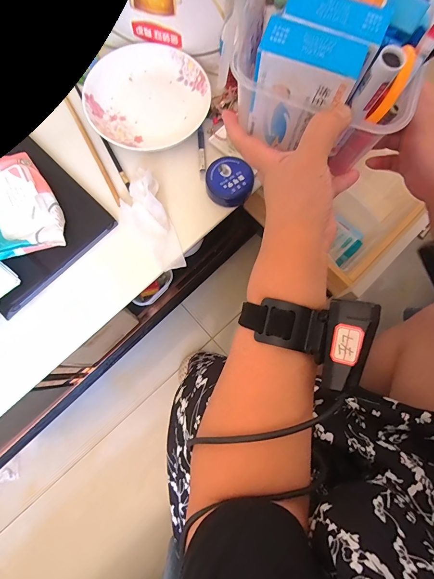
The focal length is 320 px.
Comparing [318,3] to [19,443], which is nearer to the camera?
[318,3]

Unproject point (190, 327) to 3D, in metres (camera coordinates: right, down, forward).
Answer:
(-0.070, 0.102, 0.848)

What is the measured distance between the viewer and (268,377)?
249 millimetres

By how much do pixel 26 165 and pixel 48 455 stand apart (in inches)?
26.86

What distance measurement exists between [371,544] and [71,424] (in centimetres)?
77.0

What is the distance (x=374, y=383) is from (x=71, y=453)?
2.379ft

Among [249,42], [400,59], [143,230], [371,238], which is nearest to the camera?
[400,59]

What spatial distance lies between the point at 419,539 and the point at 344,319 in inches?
5.94

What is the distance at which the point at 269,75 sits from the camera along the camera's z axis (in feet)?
0.769

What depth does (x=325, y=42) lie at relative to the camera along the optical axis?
8.50 inches

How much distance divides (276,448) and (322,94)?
277 millimetres

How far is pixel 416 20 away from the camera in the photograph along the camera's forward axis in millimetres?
232

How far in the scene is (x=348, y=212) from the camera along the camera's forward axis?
1.968 ft

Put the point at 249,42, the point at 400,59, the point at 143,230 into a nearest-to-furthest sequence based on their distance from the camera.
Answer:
the point at 400,59
the point at 249,42
the point at 143,230

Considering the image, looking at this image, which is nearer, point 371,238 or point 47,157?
point 47,157

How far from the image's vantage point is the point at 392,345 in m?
0.455

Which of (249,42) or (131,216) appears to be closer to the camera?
(249,42)

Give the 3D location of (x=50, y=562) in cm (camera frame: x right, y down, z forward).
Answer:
(-40.0, 65.7, 75.8)

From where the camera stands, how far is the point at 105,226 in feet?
1.421

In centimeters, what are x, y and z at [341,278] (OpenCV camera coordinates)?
(21.2, -1.8, 53.4)

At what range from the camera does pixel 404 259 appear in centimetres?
102.8

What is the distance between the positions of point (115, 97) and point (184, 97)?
10.5 cm

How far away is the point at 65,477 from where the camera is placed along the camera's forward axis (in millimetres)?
781
